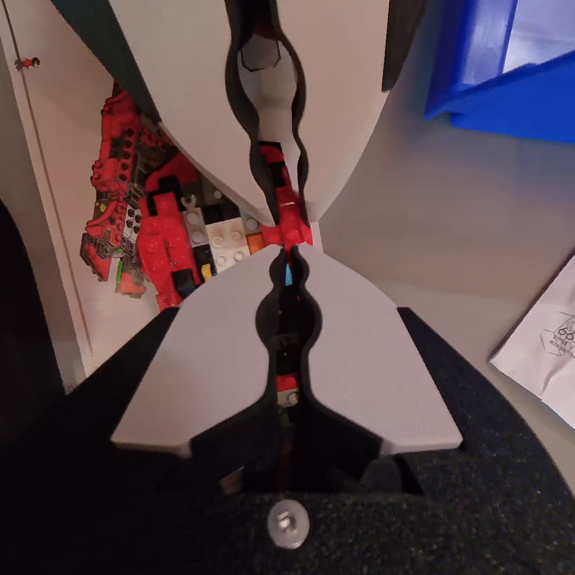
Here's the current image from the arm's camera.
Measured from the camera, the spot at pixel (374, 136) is 163 mm away.
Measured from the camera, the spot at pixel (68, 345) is 186 mm away.
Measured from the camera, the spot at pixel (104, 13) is 83 mm away.
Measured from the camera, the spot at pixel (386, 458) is 64 mm away.
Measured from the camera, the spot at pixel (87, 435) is 67 mm away.
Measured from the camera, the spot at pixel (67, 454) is 64 mm away.
